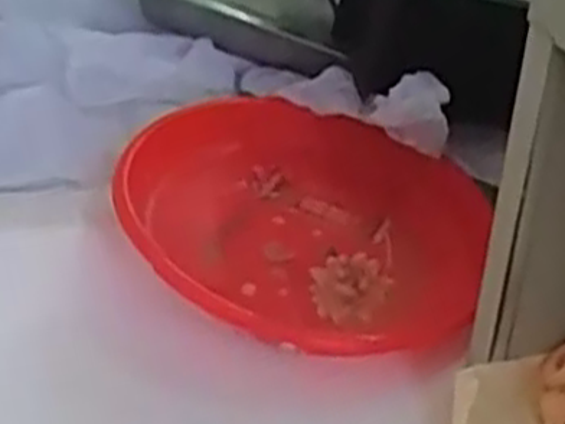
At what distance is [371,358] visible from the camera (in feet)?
1.919

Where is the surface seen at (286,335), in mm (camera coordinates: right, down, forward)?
(2, 67, 580)

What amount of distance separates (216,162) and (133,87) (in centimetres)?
8.5

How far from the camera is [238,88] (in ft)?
2.537

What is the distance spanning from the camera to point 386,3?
2.243 feet

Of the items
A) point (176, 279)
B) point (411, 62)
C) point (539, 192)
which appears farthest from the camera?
point (411, 62)

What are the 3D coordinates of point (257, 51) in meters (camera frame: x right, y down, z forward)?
(-0.019, -0.121, 0.805)

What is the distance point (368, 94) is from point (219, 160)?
11.1 centimetres

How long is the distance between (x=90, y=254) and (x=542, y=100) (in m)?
0.271

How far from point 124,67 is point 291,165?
0.133 m

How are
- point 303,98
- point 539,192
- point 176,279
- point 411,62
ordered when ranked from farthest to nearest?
point 303,98 → point 411,62 → point 176,279 → point 539,192

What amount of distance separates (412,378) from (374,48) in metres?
0.238

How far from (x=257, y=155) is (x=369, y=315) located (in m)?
0.175

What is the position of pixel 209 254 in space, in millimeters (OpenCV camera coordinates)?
(-43, 25, 638)

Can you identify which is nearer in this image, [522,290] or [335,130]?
[522,290]

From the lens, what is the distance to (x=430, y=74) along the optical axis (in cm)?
67.4

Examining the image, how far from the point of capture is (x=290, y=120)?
0.735 m

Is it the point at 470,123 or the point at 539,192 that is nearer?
the point at 539,192

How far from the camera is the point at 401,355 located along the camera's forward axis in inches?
23.01

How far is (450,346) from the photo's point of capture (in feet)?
1.900

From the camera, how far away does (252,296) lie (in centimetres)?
61.2

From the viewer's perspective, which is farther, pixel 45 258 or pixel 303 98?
pixel 303 98

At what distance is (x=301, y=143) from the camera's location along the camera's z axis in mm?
734
